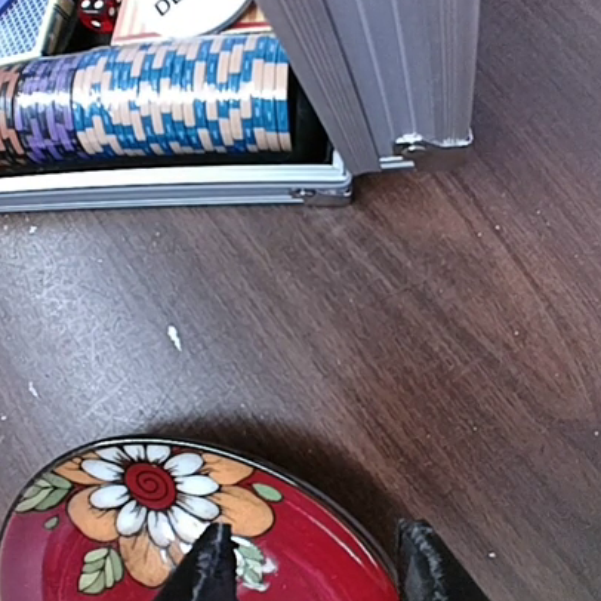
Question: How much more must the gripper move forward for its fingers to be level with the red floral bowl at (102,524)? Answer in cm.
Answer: Approx. 4.2 centimetres.

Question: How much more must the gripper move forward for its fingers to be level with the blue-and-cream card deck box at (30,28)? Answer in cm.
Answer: Approx. 12.9 centimetres.

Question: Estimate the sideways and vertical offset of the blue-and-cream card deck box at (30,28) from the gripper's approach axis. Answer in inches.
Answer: 4.6 inches to the left, 4.4 inches up.

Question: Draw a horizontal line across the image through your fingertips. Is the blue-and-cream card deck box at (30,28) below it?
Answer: No.

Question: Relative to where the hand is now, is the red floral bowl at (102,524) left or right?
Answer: Left.

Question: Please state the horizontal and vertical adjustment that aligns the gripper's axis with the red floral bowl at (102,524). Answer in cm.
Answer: 7.5 centimetres to the left, 5.5 centimetres down.

